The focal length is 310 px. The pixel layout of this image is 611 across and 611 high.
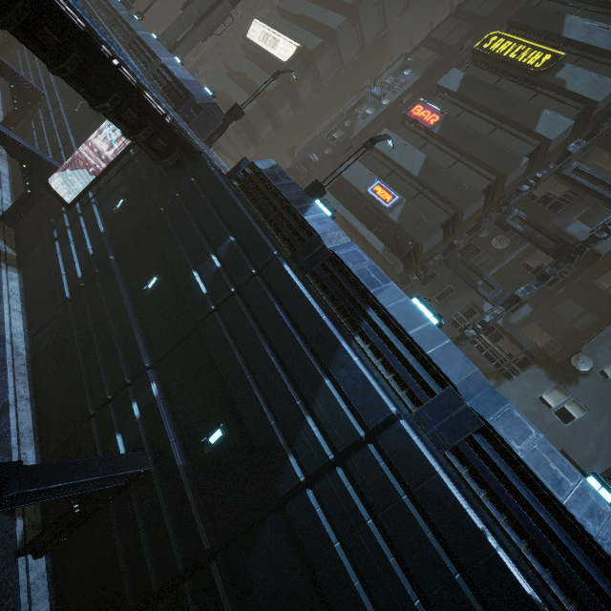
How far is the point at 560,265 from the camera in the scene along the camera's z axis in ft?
51.6

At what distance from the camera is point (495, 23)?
2414 cm

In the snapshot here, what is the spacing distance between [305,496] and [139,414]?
6.31 metres

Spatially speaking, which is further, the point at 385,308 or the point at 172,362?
the point at 172,362

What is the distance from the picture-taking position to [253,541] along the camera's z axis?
7648 mm

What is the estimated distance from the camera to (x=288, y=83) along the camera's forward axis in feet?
109

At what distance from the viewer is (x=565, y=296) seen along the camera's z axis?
20.9m

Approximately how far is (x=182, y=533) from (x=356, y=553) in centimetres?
477

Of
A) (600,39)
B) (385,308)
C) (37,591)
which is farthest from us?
(600,39)

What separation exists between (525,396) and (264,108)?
116 feet

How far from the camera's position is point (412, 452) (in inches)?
265

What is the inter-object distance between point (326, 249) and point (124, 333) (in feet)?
27.2

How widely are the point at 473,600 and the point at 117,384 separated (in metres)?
11.4

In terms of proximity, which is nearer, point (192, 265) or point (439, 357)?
point (439, 357)

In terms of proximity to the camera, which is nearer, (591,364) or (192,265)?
(192,265)

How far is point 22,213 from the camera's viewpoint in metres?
18.1

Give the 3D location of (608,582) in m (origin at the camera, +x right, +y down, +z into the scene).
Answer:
(5.34, 4.88, 5.38)

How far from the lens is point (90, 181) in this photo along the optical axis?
56.0ft

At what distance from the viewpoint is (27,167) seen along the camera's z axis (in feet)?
55.5

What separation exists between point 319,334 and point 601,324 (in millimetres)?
21832

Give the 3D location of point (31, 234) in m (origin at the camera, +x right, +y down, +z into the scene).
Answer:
(-15.85, -4.12, 17.70)

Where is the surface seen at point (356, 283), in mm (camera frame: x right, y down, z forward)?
(1527, -671, 9133)

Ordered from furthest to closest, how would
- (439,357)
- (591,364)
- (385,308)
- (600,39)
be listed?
1. (600,39)
2. (591,364)
3. (385,308)
4. (439,357)
